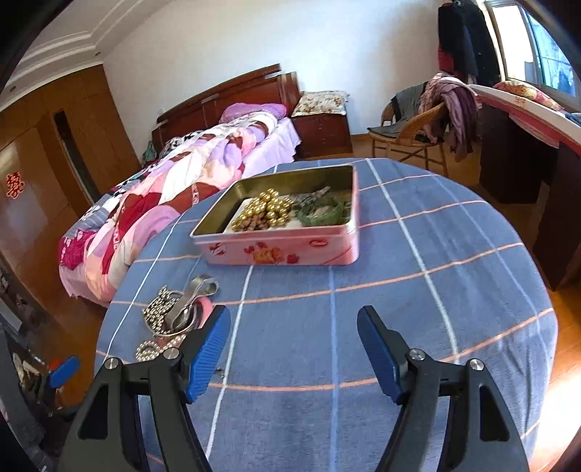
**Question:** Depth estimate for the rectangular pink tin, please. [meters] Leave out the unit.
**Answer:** 0.224

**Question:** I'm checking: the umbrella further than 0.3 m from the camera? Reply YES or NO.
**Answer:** no umbrella visible

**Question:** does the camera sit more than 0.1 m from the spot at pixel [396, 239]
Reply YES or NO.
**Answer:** YES

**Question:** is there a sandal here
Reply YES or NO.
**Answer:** NO

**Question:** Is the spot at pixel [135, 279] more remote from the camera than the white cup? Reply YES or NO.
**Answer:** no white cup in view

